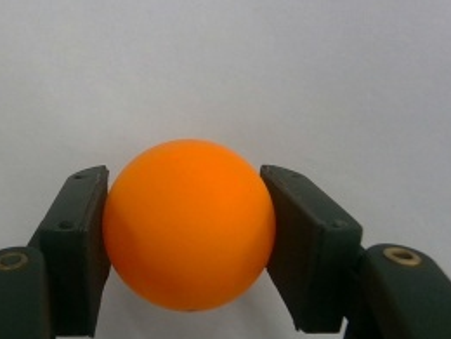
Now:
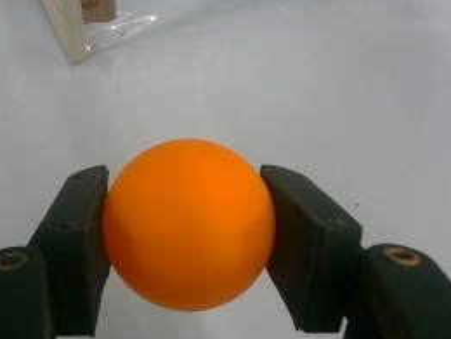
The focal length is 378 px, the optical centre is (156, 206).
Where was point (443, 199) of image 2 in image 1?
out of view
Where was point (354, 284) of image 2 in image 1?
on the gripper
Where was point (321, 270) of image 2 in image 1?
on the gripper
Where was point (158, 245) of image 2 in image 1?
moved
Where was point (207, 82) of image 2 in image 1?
out of view
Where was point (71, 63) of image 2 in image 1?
out of view
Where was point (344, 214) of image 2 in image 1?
on the gripper
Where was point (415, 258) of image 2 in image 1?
on the gripper
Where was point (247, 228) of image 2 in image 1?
moved
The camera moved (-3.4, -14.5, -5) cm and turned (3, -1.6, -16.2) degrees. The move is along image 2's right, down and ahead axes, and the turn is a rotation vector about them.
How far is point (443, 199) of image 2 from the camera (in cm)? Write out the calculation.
In image 1: out of view, so can't triangulate
Estimated depth ≈ 20.0 cm
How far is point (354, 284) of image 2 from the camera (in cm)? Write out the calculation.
In image 1: it moves with the camera, so can't triangulate
Estimated depth ≈ 7.7 cm
